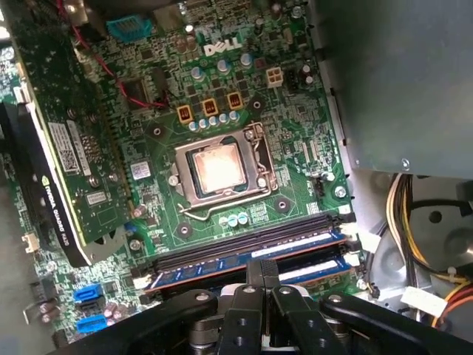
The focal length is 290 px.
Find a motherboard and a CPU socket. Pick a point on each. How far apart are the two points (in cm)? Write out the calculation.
Motherboard: at (182, 118), depth ≈ 20.9 cm
CPU socket: at (225, 170), depth ≈ 21.0 cm
Offset in the image plane ≈ 4.8 cm
Depth offset = 21.0 − 20.9 = 0.1 cm
Distance = √(offset in the image plane² + depth offset²) = √(4.8² + 0.1²) = 4.8 cm
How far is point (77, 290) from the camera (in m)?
0.220
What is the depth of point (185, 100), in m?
0.211
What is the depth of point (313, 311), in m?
0.096
